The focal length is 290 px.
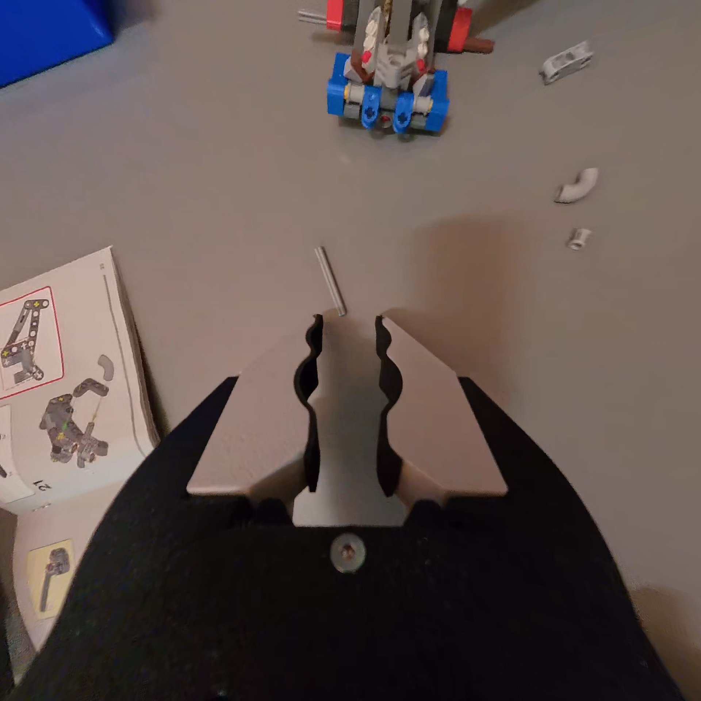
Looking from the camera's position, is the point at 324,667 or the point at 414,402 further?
the point at 414,402

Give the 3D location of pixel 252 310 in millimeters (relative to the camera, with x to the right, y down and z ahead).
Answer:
(-55, -23, 167)

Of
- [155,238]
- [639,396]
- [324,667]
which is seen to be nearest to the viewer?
[324,667]

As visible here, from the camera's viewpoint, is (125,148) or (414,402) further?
(125,148)

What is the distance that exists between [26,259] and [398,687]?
0.272 meters

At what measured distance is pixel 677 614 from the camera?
0.450 ft

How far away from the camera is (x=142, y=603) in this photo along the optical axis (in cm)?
4.4

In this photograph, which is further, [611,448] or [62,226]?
[62,226]

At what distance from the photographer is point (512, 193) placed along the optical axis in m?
0.154

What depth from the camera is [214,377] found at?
167 mm

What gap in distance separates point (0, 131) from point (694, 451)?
0.432m

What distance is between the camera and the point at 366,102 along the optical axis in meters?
0.139

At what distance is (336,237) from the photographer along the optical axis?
163 millimetres

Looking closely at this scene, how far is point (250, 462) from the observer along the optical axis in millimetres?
69

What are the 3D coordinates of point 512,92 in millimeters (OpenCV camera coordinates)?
(86, -137, 156)

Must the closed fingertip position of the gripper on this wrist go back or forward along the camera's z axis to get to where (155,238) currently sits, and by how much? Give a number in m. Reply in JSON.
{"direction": "forward", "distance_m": 0.022}

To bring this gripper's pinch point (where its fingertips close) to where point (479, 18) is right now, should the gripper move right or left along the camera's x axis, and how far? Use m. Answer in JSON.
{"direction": "right", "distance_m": 0.070}

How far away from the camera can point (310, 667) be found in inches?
1.52

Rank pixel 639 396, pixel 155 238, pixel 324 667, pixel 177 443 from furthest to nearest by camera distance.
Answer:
pixel 155 238
pixel 639 396
pixel 177 443
pixel 324 667

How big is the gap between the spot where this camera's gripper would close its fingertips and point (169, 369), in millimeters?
109

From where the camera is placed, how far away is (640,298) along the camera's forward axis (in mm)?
145

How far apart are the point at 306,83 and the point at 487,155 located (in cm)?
11.1

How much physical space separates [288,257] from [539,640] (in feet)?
0.549

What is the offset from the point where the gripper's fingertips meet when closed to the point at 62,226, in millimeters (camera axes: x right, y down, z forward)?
(-177, -62, 28)

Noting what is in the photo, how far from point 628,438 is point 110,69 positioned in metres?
0.359

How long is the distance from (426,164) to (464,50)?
0.064 meters

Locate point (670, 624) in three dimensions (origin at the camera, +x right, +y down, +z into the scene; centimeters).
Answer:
(14.9, 12.8, 13.7)
